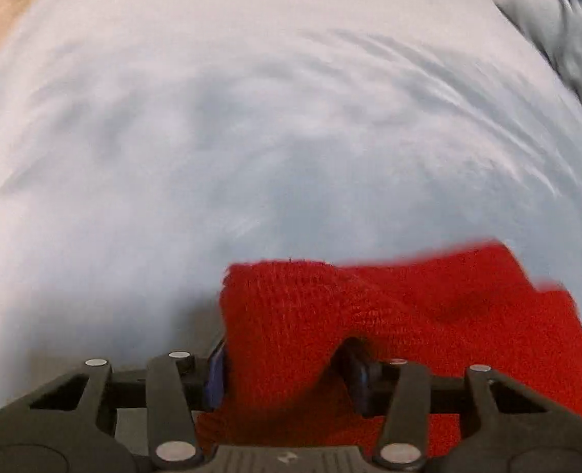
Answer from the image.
<question>So is the pale blue fuzzy blanket at pixel (251, 121) further from the camera than 22 cm, would you say?</question>
<answer>Yes</answer>
<question>is pixel (12, 119) nearer to camera compared to pixel (286, 330)</question>
<answer>No</answer>
<question>Estimate the distance between the camera and pixel (444, 278).</question>
<answer>22.0 cm</answer>
